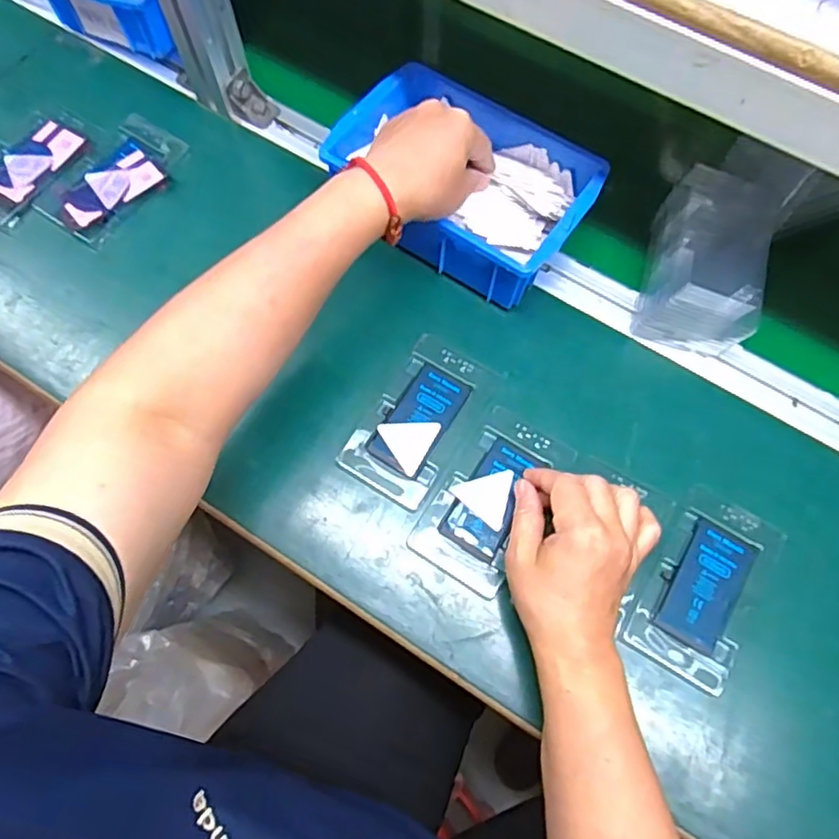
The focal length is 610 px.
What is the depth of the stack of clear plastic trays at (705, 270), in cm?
49.3
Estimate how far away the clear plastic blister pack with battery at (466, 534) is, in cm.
44.9
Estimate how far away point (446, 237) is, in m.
0.484
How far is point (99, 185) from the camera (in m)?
0.540
